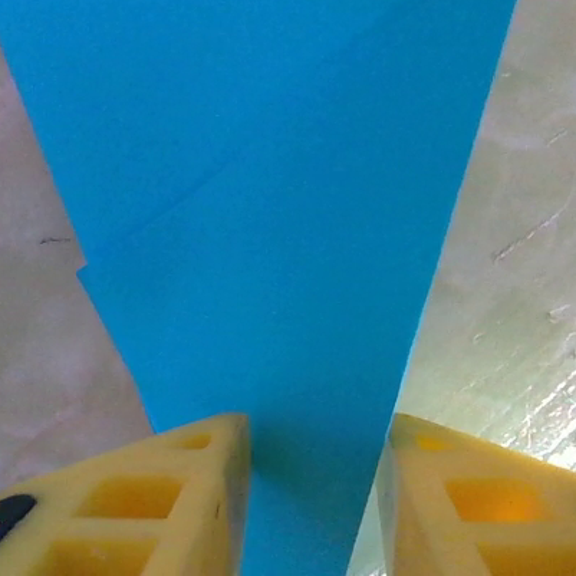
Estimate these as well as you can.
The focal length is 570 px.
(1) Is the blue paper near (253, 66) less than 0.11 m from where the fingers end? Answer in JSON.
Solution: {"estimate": true}
